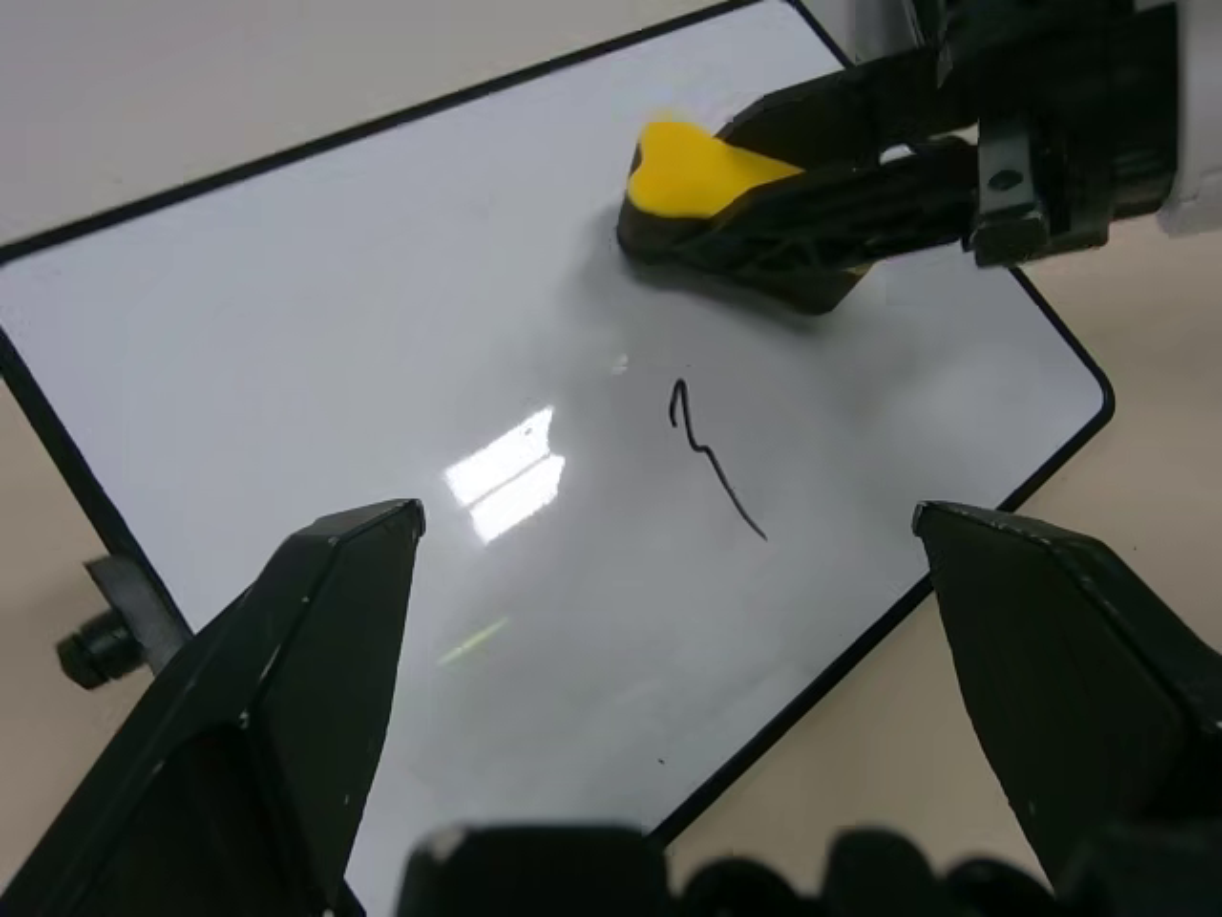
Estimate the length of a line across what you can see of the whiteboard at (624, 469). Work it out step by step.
Actual size: about 20.1 cm
Endpoints: (404, 122), (777, 711)
Size in pixels = sqrt((777 - 404)^2 + (711 - 122)^2) = 697 px
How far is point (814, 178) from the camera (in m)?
0.178
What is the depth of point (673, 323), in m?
0.223
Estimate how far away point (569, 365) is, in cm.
21.1
